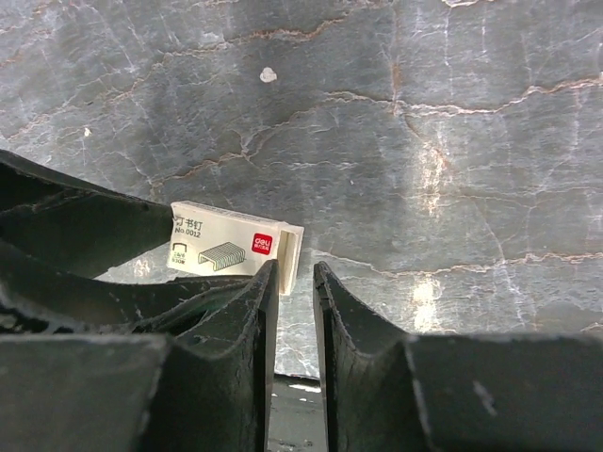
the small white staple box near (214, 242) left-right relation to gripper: left
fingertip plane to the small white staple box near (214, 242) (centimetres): 1.8
